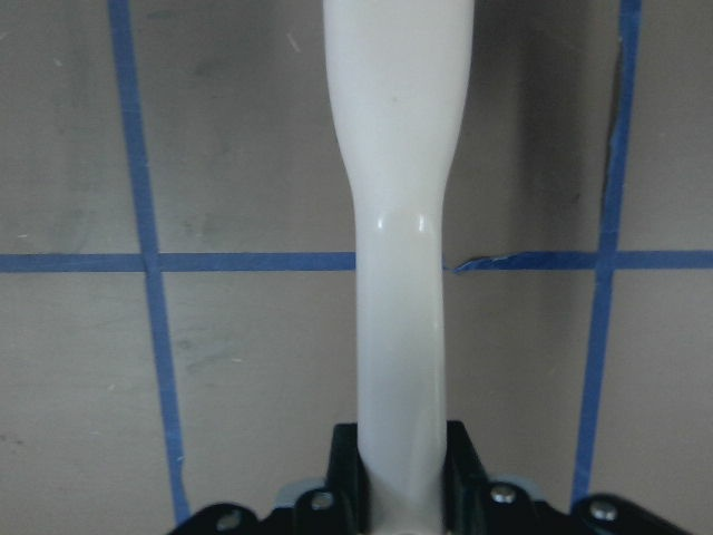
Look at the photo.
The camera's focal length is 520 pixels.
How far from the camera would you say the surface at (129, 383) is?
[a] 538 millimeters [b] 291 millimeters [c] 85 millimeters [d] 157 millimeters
b
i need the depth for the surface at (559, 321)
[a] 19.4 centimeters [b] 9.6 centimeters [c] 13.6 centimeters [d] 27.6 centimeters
d
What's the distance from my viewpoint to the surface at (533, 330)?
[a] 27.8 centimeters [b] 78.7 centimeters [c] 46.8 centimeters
a
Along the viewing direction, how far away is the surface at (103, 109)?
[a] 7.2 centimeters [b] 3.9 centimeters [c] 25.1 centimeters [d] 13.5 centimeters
c
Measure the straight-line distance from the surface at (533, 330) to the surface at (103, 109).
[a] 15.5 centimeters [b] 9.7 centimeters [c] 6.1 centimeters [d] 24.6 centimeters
d
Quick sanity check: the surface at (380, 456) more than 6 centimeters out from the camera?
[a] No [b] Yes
b
